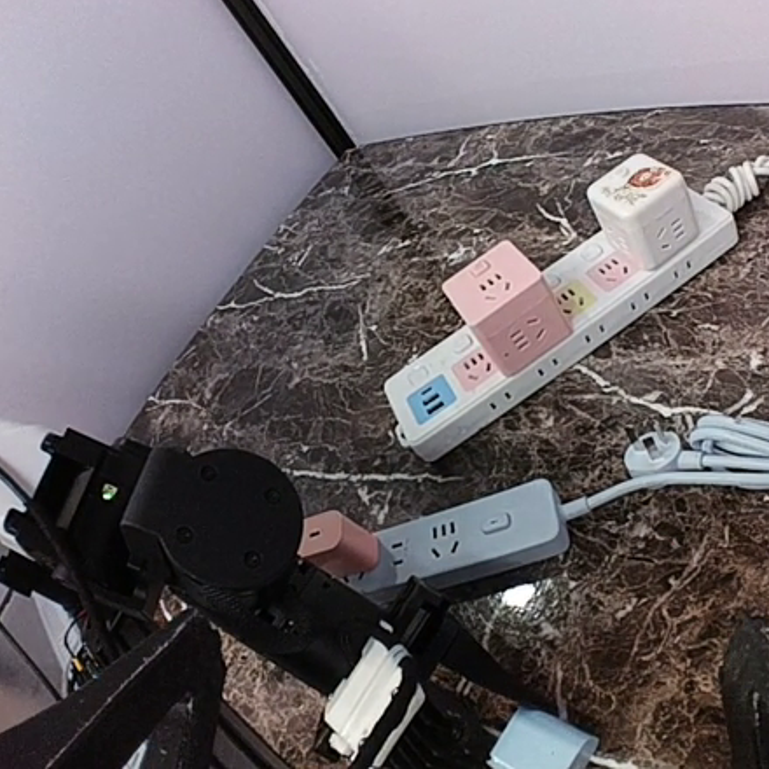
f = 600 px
Query: For a straight-on approach to the white cube at [638, 201], what lateral and vertical repositioning does the gripper need first?
Result: right by 11.0 centimeters; up by 1.2 centimeters
Query: Report fingertip-to-plug at [654, 453] range.
Result: approx. 26.4 centimeters
Query: Tell me the along-axis distance from the gripper's tips to the grey power strip at [514, 528].
Result: approx. 20.6 centimeters
Query: You're trying to reach the grey power strip at [514, 528]. Move left or right?
Result: right
Query: Are the gripper fingertips closer than 10 centimeters to the pink cube at [502, 297]? Reply YES or NO.
Result: NO
